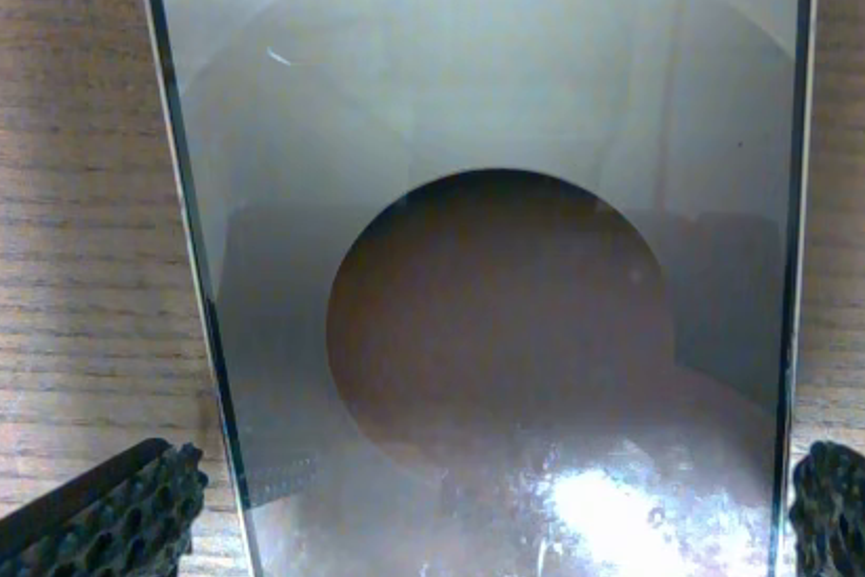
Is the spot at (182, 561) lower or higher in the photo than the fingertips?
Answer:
lower
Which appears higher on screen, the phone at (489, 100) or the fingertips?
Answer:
the phone at (489, 100)
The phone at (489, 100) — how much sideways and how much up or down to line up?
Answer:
left: 0.000 m, up: 0.049 m
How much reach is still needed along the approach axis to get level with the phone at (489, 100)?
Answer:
roughly 0.018 m
